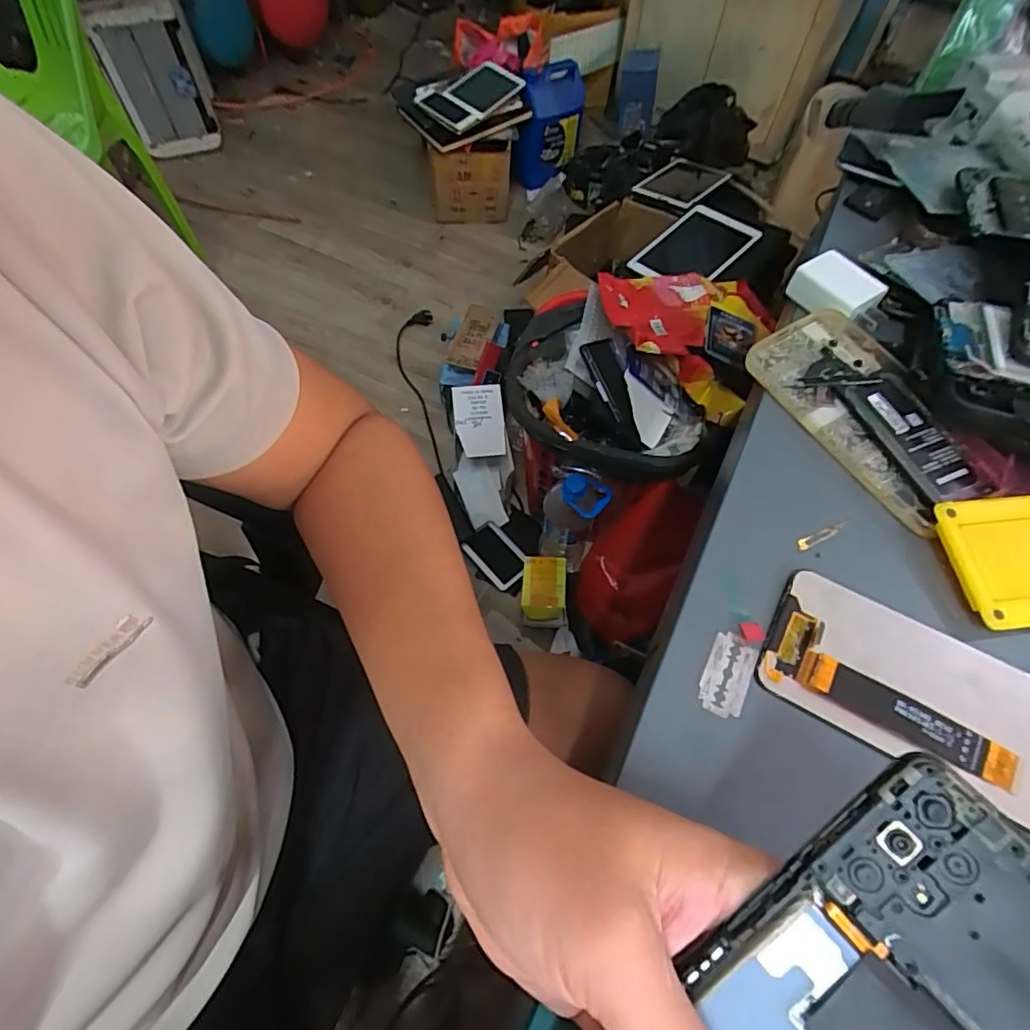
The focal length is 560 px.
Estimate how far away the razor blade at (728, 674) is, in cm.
28.0
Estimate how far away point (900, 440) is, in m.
0.34
